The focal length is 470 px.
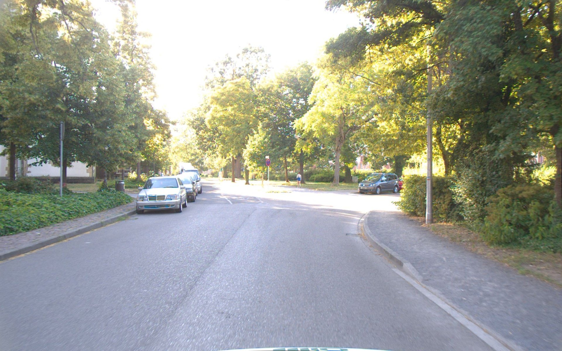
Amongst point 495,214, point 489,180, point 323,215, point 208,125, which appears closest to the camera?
point 495,214

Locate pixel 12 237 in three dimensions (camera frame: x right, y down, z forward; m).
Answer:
(-6.36, 1.43, 11.01)

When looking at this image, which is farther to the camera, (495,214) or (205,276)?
(495,214)

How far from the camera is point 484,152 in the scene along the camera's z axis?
1160 cm

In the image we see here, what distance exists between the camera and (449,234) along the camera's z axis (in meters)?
11.1

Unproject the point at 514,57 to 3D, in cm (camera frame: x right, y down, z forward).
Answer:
(422, -203, 873)

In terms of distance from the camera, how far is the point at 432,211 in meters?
14.1

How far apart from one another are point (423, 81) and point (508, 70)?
527 cm

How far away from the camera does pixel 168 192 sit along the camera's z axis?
61.6 feet

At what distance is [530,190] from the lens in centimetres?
926

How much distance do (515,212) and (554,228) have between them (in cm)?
78

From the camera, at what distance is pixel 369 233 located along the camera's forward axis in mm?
12471

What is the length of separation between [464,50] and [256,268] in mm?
4717

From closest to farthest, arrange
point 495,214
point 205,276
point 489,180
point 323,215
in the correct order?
1. point 205,276
2. point 495,214
3. point 489,180
4. point 323,215

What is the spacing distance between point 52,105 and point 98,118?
2072mm

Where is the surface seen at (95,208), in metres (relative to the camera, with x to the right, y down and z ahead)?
(-6.99, 1.27, 17.36)

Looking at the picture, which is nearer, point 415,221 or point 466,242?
point 466,242

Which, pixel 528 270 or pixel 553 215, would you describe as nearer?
pixel 528 270

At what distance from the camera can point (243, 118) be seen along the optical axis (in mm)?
59571

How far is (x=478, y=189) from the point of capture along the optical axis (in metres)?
11.4

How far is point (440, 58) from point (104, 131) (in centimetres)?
1911

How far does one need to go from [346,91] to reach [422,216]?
27.5 meters

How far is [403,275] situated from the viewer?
25.0 ft
